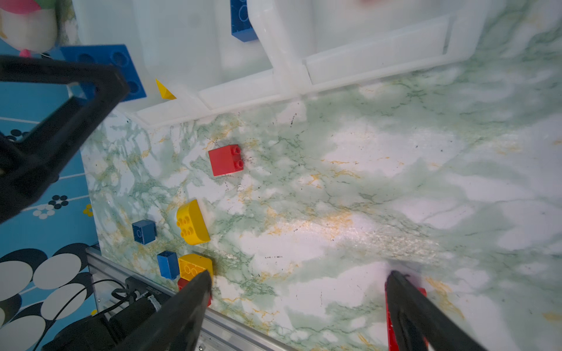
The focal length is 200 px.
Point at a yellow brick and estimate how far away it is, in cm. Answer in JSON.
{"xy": [190, 222], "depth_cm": 28.7}
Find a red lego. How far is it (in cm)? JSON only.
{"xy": [227, 162], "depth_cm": 24.2}
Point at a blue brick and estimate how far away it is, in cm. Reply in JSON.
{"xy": [168, 263], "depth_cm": 33.6}
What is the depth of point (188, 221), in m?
0.285
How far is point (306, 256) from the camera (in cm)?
23.1
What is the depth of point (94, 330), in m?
0.313
